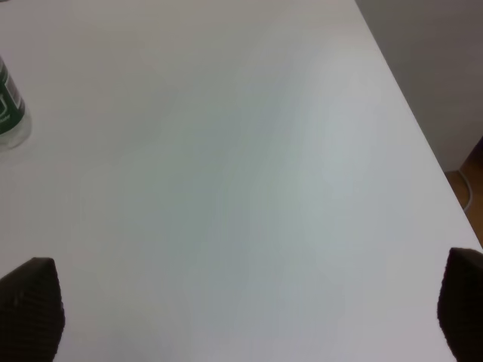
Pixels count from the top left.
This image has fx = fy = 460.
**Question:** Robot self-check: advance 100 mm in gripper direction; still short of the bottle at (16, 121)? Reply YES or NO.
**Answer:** YES.

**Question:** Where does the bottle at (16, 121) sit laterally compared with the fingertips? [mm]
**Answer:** Left by 192 mm.

